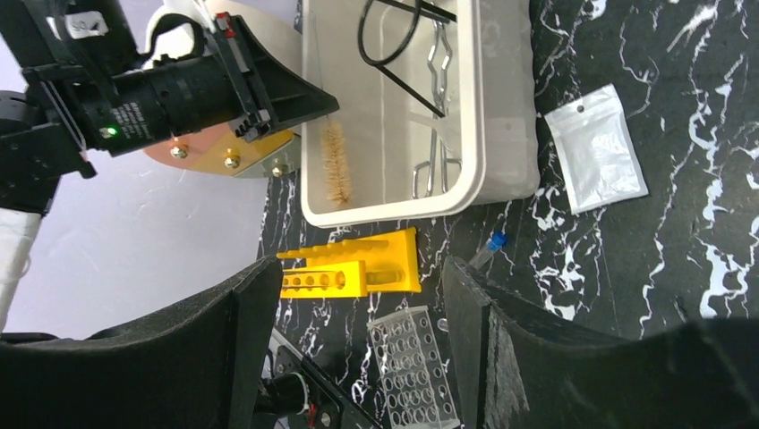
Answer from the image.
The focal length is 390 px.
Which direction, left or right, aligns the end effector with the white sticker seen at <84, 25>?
The white sticker seen at <84, 25>? left.
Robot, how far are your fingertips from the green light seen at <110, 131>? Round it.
24 cm away.
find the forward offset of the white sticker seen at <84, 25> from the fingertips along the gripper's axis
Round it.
Roughly 17 cm.
